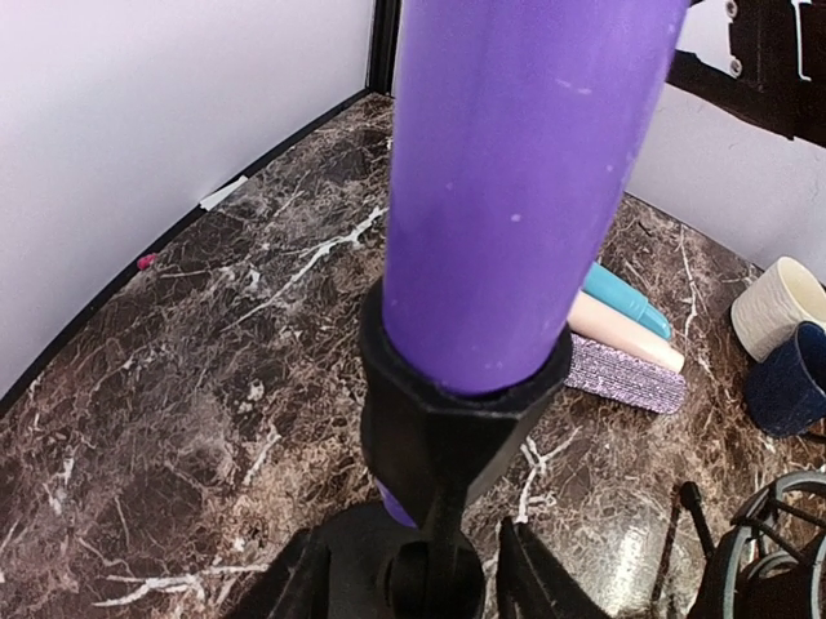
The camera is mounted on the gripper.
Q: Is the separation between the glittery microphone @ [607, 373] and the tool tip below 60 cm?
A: yes
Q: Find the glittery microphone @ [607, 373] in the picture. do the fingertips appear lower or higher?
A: lower
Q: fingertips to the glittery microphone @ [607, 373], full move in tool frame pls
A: right 15.0 cm, down 8.0 cm, forward 19.9 cm
